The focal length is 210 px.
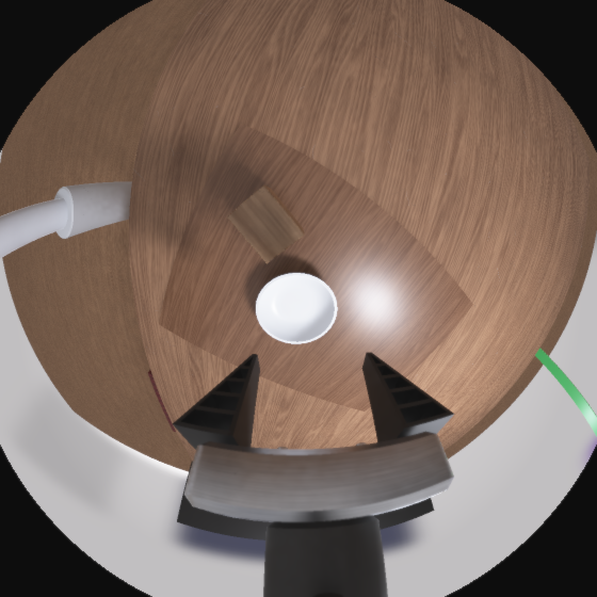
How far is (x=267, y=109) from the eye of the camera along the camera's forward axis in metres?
0.151

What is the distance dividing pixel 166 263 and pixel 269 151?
183 mm

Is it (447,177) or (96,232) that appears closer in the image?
(447,177)

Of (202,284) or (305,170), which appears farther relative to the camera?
(202,284)

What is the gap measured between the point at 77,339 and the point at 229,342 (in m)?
2.181

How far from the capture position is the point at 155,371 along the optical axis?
1.047ft

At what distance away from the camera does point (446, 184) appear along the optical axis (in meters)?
0.183

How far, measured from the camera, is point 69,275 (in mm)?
839

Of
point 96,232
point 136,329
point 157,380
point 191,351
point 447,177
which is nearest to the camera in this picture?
point 447,177

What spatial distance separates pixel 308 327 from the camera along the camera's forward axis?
0.256m

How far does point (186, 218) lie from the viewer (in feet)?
0.665

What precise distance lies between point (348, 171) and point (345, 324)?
187 mm

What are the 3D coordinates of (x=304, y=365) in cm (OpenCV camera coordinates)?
(0.9, 10.0, 29.8)

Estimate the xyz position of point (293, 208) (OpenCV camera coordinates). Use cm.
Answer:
(-0.5, -9.4, 20.1)

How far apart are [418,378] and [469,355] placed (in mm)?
131

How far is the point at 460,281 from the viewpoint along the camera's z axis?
9.52 inches

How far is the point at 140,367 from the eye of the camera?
3.912 ft
